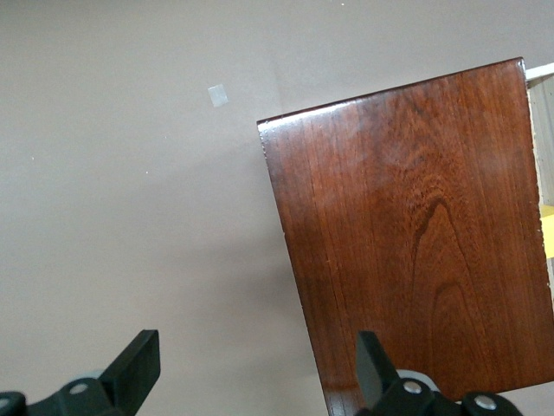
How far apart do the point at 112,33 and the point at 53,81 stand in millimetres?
120

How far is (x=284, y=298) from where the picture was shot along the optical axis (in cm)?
56.8

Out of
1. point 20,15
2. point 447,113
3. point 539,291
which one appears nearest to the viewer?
point 447,113

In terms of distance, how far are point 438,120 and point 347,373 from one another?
0.276 m

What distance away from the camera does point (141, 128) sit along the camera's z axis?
0.524 metres

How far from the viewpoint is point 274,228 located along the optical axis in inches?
21.61

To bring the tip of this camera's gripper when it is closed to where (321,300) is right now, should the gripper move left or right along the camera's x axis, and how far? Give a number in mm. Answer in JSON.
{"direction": "right", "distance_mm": 54}

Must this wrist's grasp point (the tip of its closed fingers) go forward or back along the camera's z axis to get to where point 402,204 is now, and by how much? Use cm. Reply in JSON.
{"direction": "forward", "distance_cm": 16.7}

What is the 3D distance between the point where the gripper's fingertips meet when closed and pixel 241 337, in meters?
0.448

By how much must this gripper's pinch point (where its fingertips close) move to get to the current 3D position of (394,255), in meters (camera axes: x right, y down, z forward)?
(0.126, -0.018, 0.175)

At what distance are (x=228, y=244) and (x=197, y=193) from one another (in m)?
0.097

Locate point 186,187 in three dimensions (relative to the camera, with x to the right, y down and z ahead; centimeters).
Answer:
(-15.0, -3.9, 53.9)

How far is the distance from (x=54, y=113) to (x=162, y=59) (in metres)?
0.190

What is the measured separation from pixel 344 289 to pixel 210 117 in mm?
336

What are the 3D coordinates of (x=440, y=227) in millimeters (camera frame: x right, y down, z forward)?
(161, 16, 334)

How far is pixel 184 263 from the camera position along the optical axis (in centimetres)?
55.9

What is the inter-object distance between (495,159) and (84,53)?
0.572 metres

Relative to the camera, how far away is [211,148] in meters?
0.529

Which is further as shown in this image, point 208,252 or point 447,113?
point 208,252

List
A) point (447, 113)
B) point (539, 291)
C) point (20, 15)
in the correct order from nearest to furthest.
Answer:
1. point (447, 113)
2. point (539, 291)
3. point (20, 15)

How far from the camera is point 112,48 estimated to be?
50.5 centimetres

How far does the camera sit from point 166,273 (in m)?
0.562

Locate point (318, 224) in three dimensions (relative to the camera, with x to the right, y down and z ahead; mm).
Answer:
(39, 12, 334)

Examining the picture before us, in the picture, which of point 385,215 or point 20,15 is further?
point 20,15

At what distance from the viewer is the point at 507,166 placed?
32.4 centimetres

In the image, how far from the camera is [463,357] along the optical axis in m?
0.358

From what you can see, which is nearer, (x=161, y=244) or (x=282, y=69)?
(x=282, y=69)
